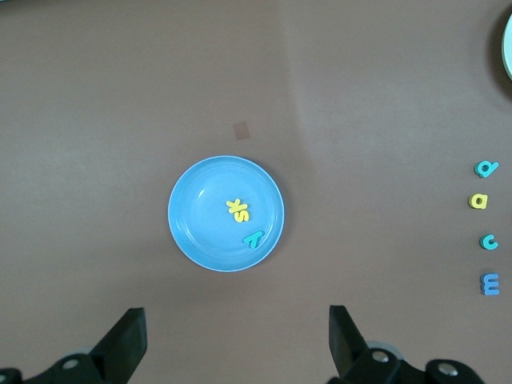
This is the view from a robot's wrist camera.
[request] If you want to line up with the blue plate at (209, 234), is it a left or a right move?
[reply] left
[request] How much farther forward along the approach axis is the blue plate at (209, 234) than the fingertips? Measure in millimetres. Just the number.
[reply] 381
